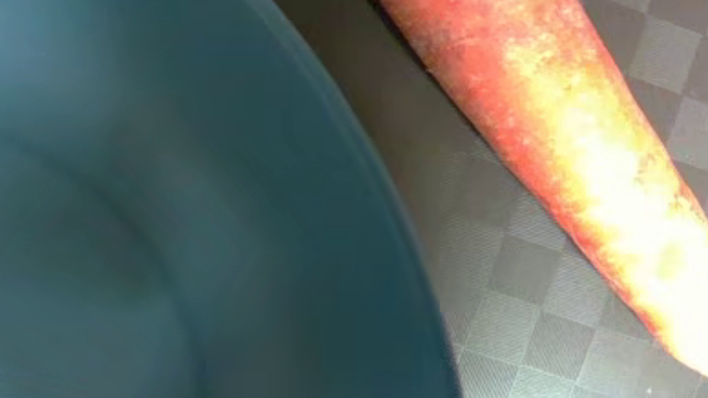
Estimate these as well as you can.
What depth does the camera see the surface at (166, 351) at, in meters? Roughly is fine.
That's 0.10 meters.
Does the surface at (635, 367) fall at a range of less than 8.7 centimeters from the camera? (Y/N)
N
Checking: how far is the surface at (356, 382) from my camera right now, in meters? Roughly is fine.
That's 0.09 meters.
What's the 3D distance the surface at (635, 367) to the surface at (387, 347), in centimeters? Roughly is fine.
Around 7 centimeters.
